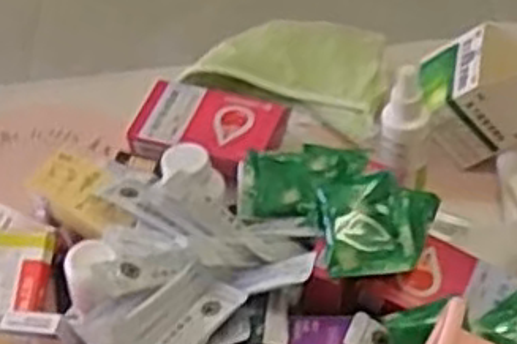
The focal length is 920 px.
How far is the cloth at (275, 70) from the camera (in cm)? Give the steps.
Opposite edges: (185, 69), (371, 140)
Real size: about 20.1 cm
Size in the image = sqrt((371 - 185)^2 + (140 - 69)^2) = 199 px
Depth = focal length * real size / size in the image = 920 * 20.1 / 199 = 92.9 cm
